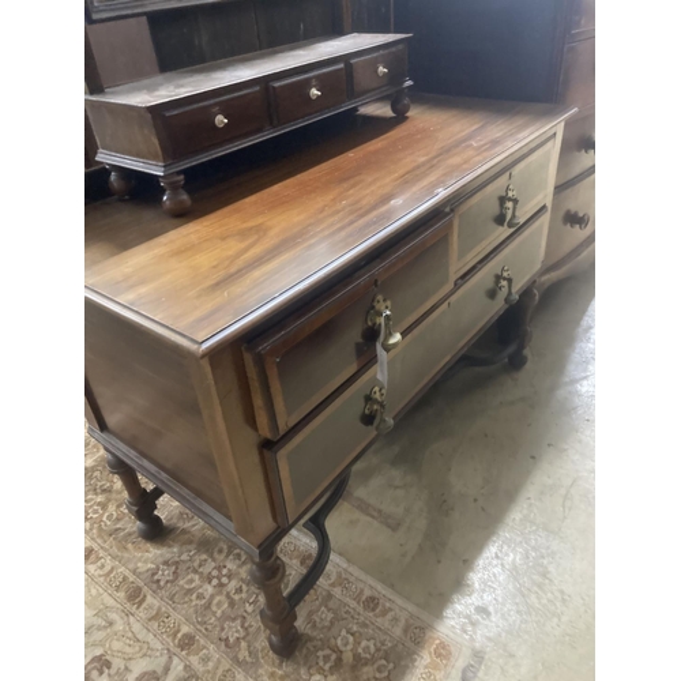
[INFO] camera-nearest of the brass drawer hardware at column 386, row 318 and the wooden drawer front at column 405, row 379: The brass drawer hardware.
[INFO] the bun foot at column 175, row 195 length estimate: 0.058 metres.
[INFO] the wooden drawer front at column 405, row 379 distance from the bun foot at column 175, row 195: 0.449 metres.
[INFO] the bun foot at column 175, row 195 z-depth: 1.176 metres.
